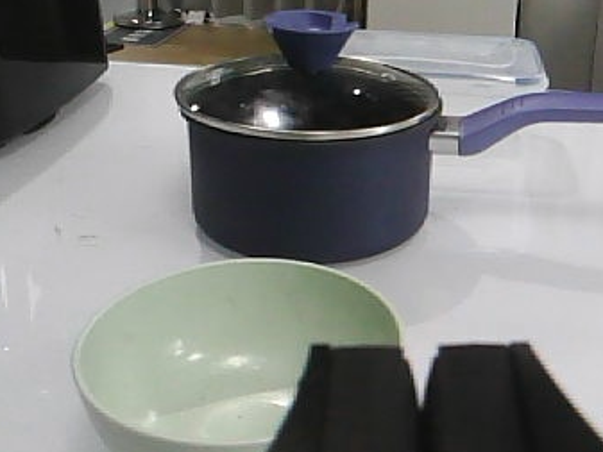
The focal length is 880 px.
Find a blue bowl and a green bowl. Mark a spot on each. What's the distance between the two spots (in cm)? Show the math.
Blue bowl: at (312, 36), depth ≈ 55.3 cm
Green bowl: at (188, 367), depth ≈ 43.9 cm
Difference in the image plane ≈ 18.9 cm
Depth difference = 55.3 − 43.9 = 11.4 cm
Distance = √(difference in the image plane² + depth difference²) = √(18.9² + 11.4²) = 22.1 cm
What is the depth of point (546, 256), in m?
0.57
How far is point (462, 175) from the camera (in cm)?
69.5
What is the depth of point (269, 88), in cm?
59.7
